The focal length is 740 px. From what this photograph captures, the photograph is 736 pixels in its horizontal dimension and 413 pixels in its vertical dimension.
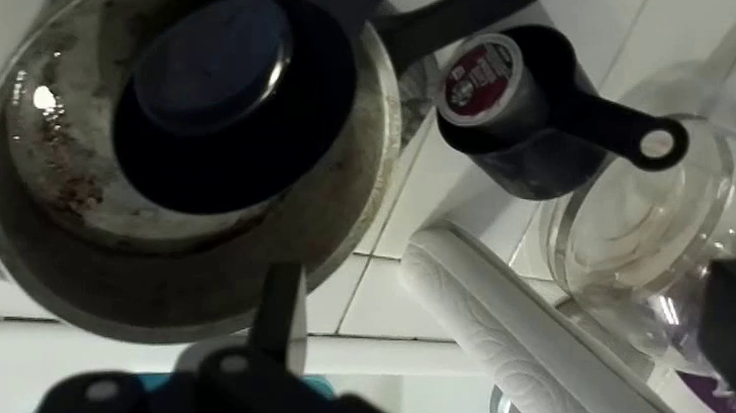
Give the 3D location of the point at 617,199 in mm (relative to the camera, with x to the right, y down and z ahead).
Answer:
(166, -5, 495)

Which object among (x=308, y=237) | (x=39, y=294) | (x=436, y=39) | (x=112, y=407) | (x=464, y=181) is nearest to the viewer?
(x=112, y=407)

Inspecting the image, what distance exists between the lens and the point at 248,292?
0.352 m

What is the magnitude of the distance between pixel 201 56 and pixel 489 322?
198 mm

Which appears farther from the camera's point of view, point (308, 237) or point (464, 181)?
point (464, 181)

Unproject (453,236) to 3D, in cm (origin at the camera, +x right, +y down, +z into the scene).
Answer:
(5.1, 1.8, 44.2)

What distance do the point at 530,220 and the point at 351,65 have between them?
226 millimetres

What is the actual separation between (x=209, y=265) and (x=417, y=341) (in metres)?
0.182

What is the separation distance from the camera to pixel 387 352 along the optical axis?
0.482 metres

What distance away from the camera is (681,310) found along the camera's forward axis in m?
0.454

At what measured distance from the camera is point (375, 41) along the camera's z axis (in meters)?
0.295

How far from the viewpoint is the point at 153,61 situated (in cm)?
30.5

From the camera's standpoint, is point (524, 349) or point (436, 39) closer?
point (436, 39)

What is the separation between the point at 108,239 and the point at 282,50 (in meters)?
0.119

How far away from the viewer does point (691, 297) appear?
463mm

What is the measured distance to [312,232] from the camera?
0.362 metres

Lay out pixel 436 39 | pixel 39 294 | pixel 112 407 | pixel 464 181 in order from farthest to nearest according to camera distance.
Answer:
pixel 464 181, pixel 436 39, pixel 39 294, pixel 112 407

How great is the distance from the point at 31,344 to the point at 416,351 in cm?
23.8

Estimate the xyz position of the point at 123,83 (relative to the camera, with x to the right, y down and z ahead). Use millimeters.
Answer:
(-98, -49, 296)

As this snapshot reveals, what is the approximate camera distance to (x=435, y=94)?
39.0 centimetres

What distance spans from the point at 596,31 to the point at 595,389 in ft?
0.697

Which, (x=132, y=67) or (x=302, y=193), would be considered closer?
(x=132, y=67)

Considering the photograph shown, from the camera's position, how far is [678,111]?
19.45 inches
